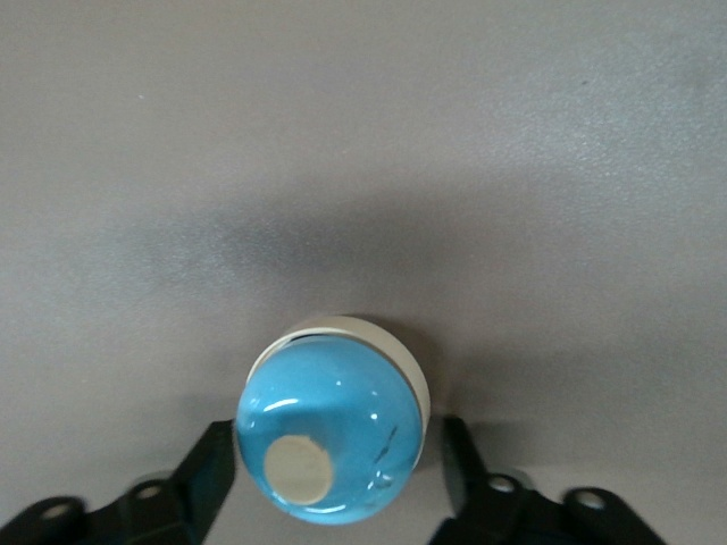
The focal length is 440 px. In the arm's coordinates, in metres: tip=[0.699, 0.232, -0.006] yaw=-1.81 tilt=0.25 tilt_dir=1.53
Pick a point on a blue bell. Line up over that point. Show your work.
Blue bell: pixel (335, 436)
Going straight down, the gripper lands at: (337, 434)
Gap right in the image: about 0.012 m
Gap up in the image: about 0.020 m
Image right, in the arm's axes = (cos(yaw), sin(yaw)) = (cos(-1.81), sin(-1.81)) = (-0.237, -0.972)
Image up, in the arm's axes = (-sin(yaw), cos(yaw)) = (0.972, -0.237)
Move = gap right * image right + gap up * image up = 0.012 * (-0.237, -0.972) + 0.020 * (0.972, -0.237) = (0.017, -0.016) m
New position = tip + move = (0.699, 0.232) + (0.017, -0.016) = (0.716, 0.216) m
Length of the move = sqrt(0.017^2 + (-0.016)^2) = 0.023 m
Lined up already (within 0.02 m)? 0.023 >= 0.02, so no
